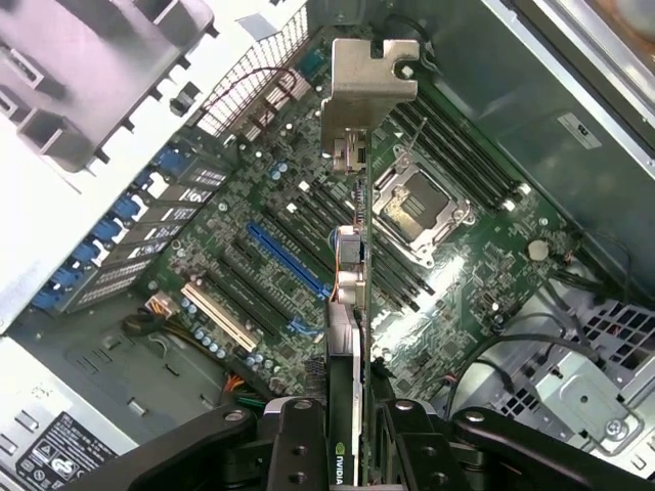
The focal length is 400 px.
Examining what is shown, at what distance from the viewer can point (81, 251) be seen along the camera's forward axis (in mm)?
255

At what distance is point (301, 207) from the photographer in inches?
14.54

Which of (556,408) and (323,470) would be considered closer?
(323,470)

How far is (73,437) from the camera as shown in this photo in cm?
24.1

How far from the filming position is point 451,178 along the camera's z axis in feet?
1.216

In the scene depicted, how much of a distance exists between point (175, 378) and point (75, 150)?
23.2cm

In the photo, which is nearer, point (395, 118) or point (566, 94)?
point (566, 94)

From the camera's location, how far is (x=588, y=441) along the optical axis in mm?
314

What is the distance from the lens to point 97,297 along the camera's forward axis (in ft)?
1.022

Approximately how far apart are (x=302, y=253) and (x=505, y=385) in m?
0.244

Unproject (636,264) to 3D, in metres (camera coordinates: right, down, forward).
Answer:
(0.268, 0.012, 0.345)

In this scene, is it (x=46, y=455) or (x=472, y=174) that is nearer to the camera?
(x=46, y=455)

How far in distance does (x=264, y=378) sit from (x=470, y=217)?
247mm

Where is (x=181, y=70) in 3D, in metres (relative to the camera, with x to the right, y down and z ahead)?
(-0.138, -0.172, 0.381)

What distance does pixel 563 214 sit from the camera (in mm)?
371

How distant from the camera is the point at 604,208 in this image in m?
0.312

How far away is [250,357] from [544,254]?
293mm
